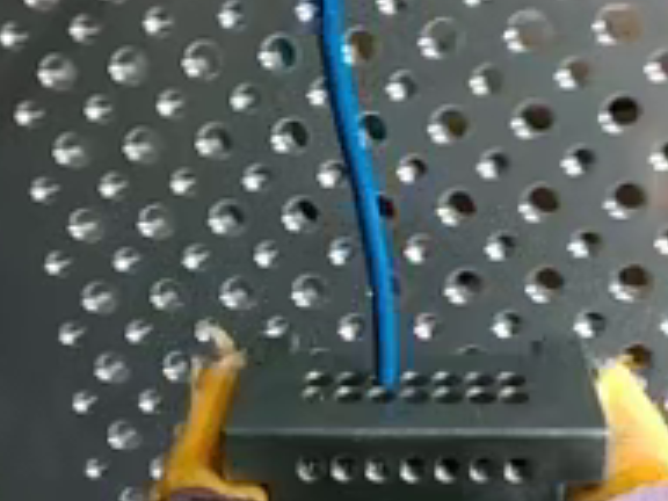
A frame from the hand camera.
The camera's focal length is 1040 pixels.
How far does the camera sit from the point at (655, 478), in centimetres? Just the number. 11.1
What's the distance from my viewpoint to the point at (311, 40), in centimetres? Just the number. 25.2
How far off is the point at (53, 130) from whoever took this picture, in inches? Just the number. 10.9
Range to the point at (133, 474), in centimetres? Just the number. 29.8
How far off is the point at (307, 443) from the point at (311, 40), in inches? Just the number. 6.2
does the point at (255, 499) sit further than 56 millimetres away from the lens yes
